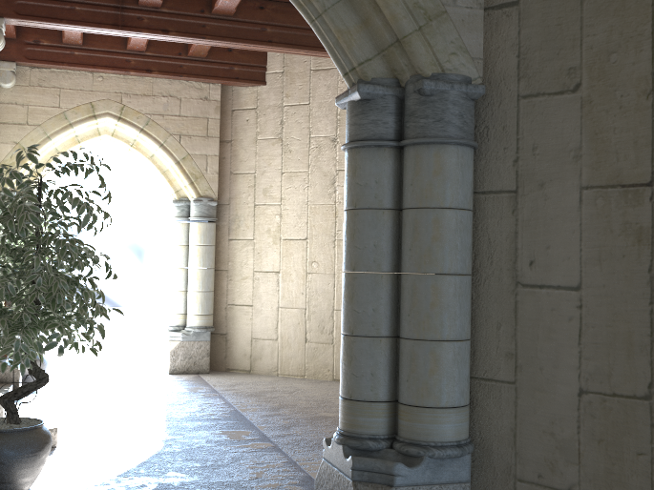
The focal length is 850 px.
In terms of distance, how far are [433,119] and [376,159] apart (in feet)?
0.84

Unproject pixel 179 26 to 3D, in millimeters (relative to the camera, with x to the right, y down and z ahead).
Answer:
(-1197, -1786, 6915)

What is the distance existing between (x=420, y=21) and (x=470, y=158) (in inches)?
20.3

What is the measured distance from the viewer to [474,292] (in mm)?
3106

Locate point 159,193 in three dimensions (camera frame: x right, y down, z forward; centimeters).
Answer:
(-202, -62, 1028)

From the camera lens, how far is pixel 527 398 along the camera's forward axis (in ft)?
9.62

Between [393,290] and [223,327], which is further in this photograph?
[223,327]

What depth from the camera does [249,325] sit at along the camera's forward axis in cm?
861

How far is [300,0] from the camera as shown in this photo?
3065 millimetres

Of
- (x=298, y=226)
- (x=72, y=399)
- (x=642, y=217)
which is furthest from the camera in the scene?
(x=298, y=226)

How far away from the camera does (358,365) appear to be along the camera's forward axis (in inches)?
121

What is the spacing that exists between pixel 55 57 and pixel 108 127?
0.82m

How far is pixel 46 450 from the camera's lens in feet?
12.8

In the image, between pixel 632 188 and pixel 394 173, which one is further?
pixel 394 173

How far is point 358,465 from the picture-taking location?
9.65ft

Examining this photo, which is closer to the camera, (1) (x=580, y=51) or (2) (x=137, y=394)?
(1) (x=580, y=51)

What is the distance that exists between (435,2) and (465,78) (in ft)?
0.95

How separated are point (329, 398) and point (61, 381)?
2.52 metres

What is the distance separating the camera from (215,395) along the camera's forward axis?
7088mm

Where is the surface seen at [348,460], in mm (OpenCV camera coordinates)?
(75, 765, 2997)

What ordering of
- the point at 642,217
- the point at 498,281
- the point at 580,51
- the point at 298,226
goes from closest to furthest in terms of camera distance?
1. the point at 642,217
2. the point at 580,51
3. the point at 498,281
4. the point at 298,226

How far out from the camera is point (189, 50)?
8250 millimetres

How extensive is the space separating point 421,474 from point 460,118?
1.25 m
